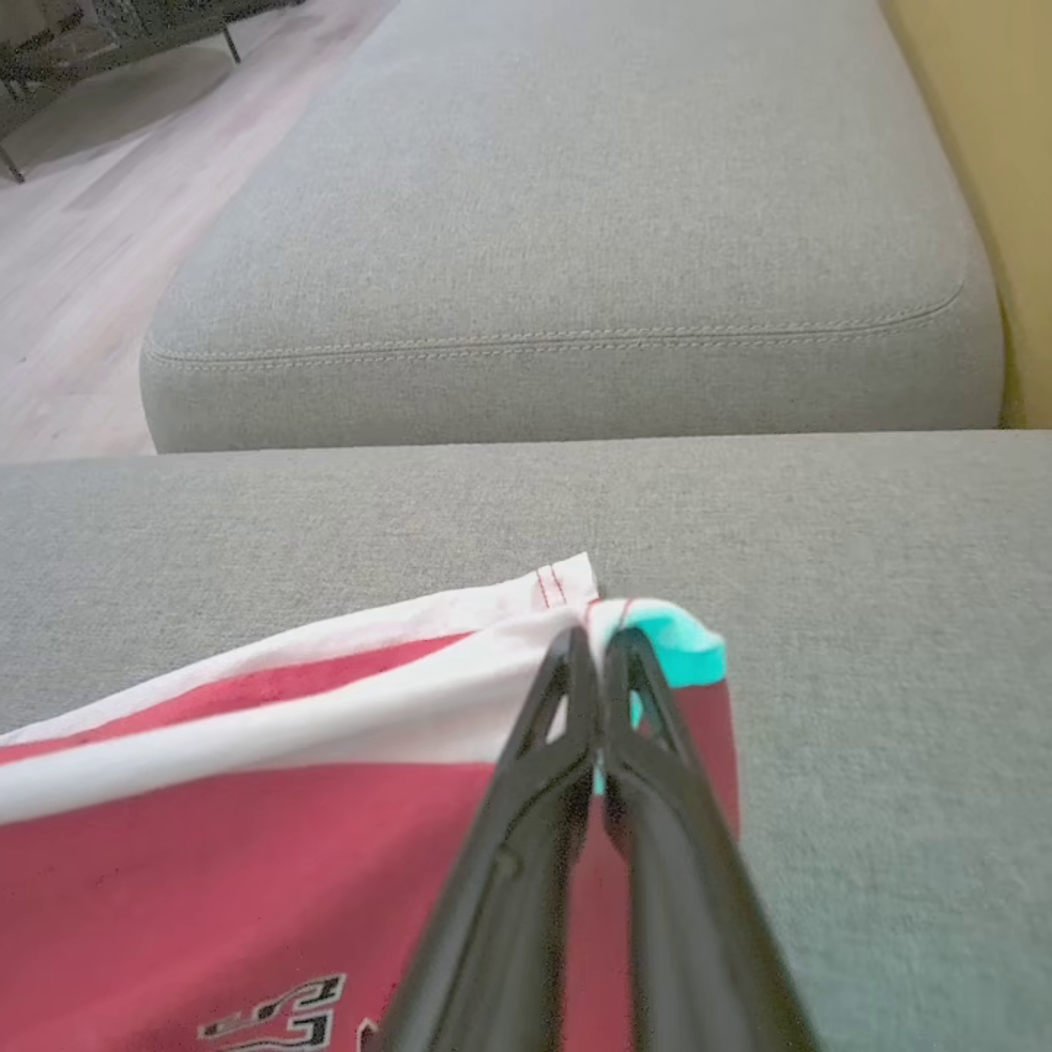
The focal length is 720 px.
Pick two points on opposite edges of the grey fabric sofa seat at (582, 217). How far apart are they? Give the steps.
Real size ≈ 49.1 cm
Edge pixels: (213, 228), (964, 206)
Size in pixels = √((964 - 213)² + (228 - 206)²) = 751 px
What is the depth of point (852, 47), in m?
0.555
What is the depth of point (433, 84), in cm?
57.1
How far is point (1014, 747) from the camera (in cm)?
18.0
